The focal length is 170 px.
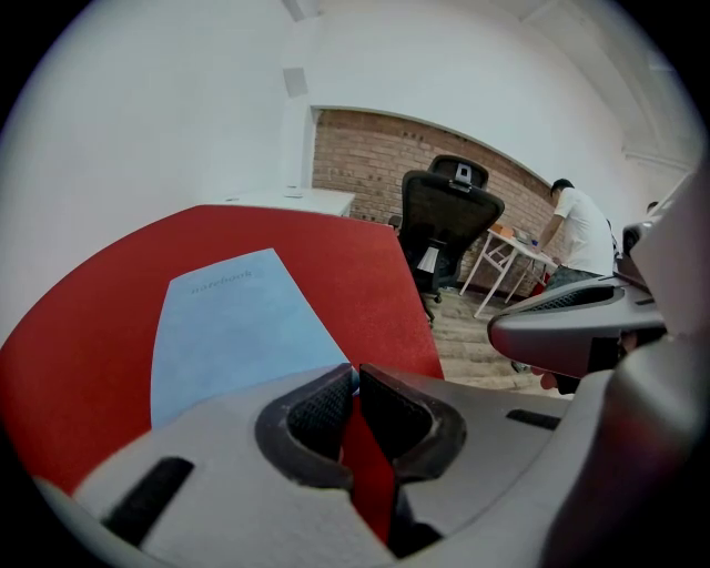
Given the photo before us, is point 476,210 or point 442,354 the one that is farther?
point 442,354

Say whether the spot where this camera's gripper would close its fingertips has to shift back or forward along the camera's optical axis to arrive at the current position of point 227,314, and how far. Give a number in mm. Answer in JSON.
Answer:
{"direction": "forward", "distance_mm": 24}

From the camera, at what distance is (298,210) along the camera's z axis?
21.17 inches

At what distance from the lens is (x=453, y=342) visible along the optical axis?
1185mm

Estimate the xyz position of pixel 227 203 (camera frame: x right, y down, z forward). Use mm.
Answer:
(-512, -322, 548)

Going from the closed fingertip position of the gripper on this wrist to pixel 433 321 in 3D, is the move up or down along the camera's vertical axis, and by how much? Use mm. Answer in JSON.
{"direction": "down", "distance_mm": 279}

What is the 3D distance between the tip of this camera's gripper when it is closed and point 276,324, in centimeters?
8.1

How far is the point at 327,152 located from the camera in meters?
1.222

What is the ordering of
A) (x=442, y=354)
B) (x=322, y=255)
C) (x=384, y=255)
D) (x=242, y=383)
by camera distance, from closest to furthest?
(x=242, y=383), (x=322, y=255), (x=384, y=255), (x=442, y=354)

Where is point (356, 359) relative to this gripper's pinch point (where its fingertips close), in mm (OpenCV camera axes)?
(-6, 13, 26)

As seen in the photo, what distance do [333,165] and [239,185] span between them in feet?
2.837

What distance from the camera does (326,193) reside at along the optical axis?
1.018 metres

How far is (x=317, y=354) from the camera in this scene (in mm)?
124

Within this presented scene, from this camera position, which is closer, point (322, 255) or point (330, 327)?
point (330, 327)

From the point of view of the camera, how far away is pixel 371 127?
1.083 meters

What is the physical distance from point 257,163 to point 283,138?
0.396m

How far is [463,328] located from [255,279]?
1.624 meters

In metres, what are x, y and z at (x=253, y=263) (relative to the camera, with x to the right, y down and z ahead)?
(-0.125, -0.024, 0.188)

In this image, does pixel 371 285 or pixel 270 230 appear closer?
pixel 371 285

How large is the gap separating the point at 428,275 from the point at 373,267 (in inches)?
33.95

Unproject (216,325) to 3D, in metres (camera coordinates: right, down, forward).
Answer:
(-0.125, 0.039, 0.125)

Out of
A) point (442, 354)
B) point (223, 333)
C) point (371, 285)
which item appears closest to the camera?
point (223, 333)

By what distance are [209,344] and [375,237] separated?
1.237ft

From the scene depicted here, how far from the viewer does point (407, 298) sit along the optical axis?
220 millimetres

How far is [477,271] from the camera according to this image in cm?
163.3

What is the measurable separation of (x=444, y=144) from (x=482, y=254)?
1.080m

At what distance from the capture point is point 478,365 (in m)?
1.015
